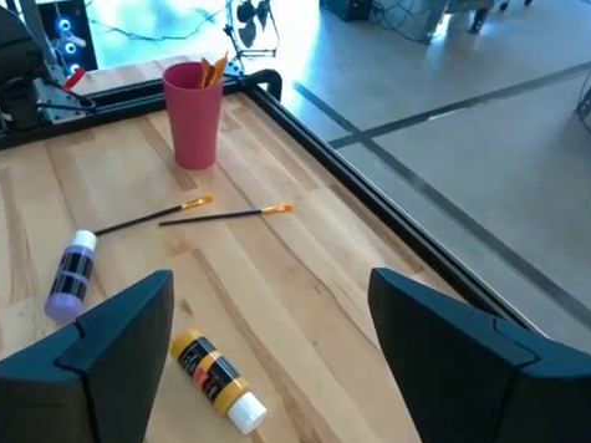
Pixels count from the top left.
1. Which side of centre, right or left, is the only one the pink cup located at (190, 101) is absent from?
Right
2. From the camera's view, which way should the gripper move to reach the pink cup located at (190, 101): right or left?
Left
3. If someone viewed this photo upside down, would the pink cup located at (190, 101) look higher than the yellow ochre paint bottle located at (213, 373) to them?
No
